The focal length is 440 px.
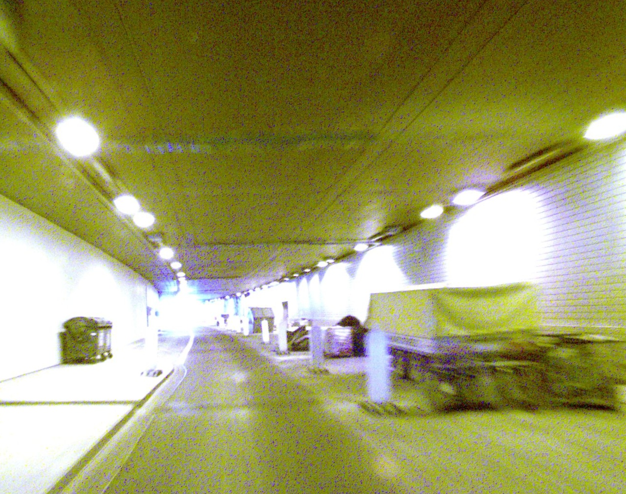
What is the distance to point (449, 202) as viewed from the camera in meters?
12.8

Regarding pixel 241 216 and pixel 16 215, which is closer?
pixel 16 215

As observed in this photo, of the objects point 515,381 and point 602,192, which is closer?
point 515,381

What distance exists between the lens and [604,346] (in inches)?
286

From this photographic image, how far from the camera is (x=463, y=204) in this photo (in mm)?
12274

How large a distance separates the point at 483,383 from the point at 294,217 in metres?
7.74

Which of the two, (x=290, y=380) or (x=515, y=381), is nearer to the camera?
(x=515, y=381)

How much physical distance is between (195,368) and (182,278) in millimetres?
18156

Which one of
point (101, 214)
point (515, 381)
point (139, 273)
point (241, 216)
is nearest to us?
point (515, 381)

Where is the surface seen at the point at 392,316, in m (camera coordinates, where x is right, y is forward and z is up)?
(1.60, 9.65, -1.51)

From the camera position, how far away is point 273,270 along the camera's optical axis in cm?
2934

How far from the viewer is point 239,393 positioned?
28.7 ft

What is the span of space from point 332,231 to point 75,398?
1052 cm

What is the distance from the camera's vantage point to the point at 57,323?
1200cm

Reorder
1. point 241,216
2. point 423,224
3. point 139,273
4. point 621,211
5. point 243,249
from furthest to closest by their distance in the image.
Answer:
point 139,273, point 243,249, point 423,224, point 241,216, point 621,211

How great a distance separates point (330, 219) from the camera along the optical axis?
544 inches

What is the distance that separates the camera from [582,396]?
253 inches

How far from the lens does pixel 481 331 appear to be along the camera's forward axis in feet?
26.4

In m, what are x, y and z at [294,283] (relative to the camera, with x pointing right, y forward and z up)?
(-1.86, 36.74, -3.03)

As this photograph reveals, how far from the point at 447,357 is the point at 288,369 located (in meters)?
5.70

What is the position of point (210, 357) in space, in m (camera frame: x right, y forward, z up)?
(-4.07, 16.33, -4.27)

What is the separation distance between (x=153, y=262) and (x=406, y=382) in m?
16.1

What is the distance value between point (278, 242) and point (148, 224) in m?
6.66
